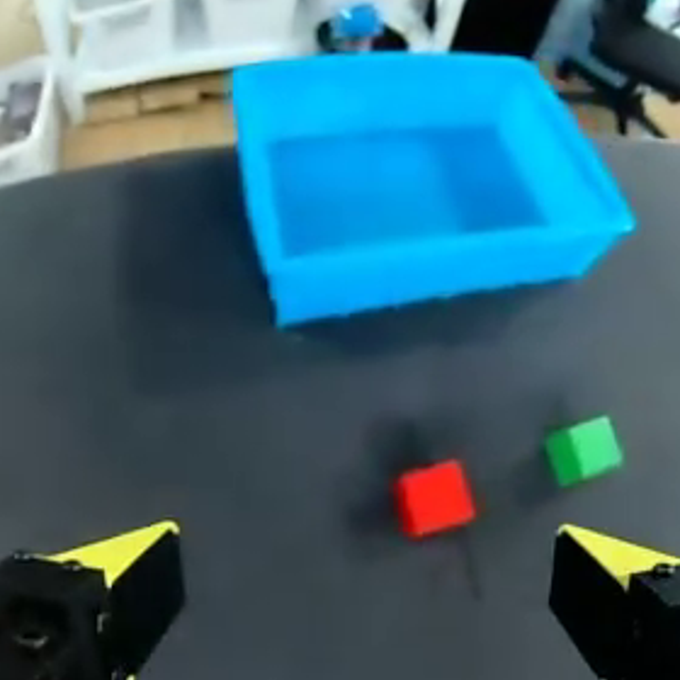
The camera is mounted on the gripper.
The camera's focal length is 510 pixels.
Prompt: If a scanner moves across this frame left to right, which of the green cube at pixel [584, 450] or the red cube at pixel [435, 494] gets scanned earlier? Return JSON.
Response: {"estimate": "the red cube"}

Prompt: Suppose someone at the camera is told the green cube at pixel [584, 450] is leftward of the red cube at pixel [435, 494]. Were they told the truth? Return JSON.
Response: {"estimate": "no"}

